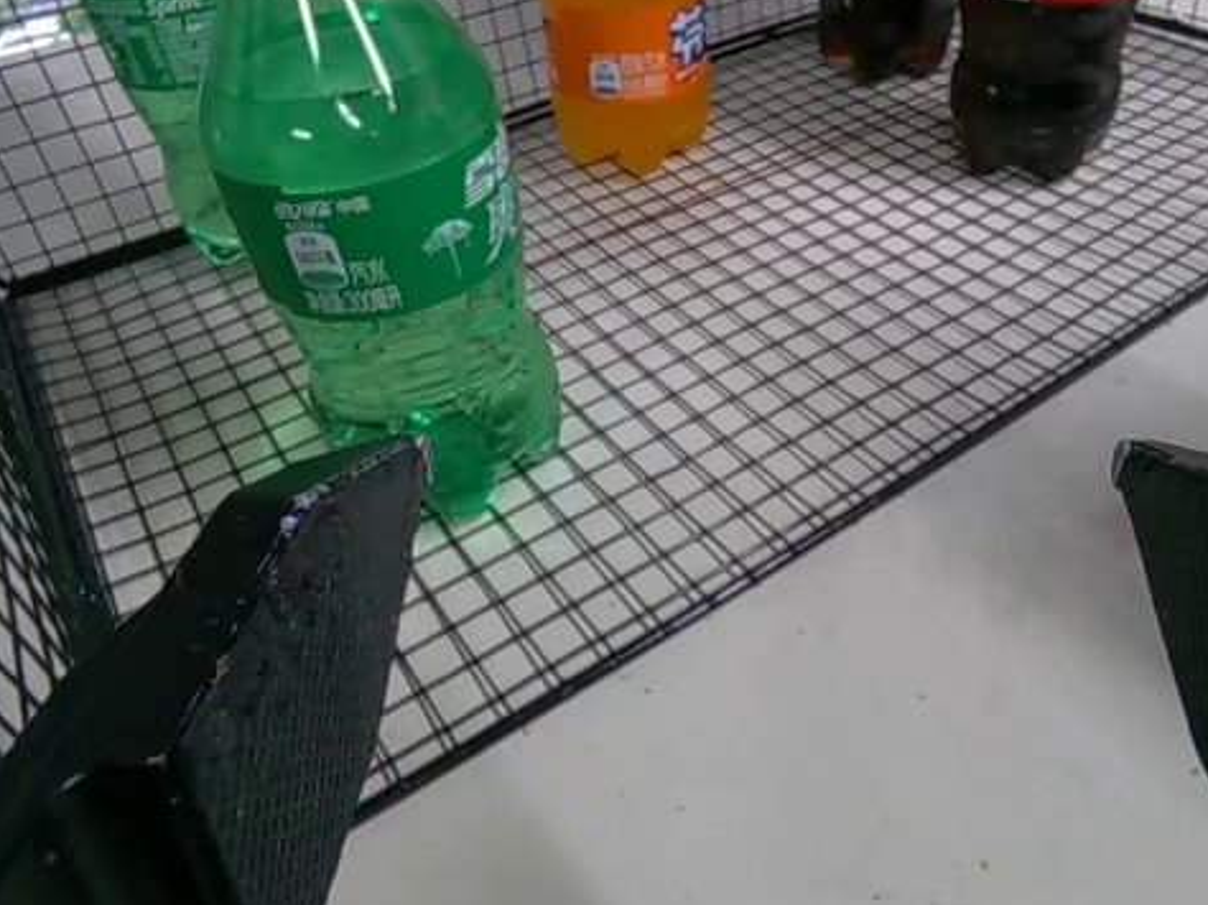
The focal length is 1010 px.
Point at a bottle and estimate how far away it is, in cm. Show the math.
Pixel: (355, 133)
Edges: (229, 201), (495, 98)
Apparent size = sqrt((495 - 229)^2 + (201 - 98)^2) = 285 px
True size ≈ 5.8 cm
Depth = focal length * true size / apparent size = 1010 * 5.8 / 285 = 20.6 cm
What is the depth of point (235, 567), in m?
0.07
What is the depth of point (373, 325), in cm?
21.7
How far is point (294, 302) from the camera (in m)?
0.22
